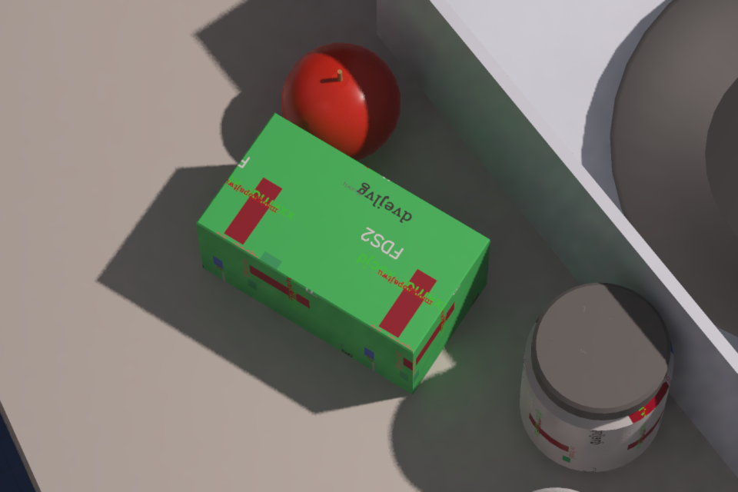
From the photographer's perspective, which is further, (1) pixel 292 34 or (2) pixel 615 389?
(1) pixel 292 34

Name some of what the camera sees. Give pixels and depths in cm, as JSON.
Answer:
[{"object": "box", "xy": [343, 252], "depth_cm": 161.0}]

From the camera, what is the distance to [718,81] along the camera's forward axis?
67.16 inches

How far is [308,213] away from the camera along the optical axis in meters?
1.619

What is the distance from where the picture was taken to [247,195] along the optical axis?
162.2 cm

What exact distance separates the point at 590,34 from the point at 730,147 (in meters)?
0.101

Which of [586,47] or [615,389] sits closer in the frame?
[615,389]

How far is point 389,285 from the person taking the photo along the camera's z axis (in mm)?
1604

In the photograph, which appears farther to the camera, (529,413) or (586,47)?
(586,47)

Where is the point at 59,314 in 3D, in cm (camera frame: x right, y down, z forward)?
(-16.4, 3.7, 166.9)

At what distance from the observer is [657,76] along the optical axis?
169.7 cm

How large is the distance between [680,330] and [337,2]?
0.299 metres

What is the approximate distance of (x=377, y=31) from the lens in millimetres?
1724

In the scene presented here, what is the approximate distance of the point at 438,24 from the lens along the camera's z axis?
161.5 cm

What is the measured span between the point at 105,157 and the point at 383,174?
0.151 m

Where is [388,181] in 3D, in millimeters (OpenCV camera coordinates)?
(10, -34, 1625)

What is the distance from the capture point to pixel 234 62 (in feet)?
5.651

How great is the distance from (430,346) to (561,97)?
174 mm
